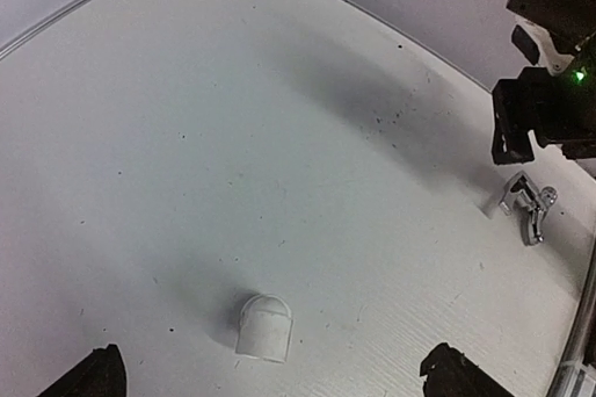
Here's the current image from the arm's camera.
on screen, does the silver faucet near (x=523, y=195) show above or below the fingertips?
above
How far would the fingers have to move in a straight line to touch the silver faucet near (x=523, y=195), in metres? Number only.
0.369
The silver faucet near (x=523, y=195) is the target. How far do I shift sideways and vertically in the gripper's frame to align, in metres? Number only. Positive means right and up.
(0.253, -0.090)
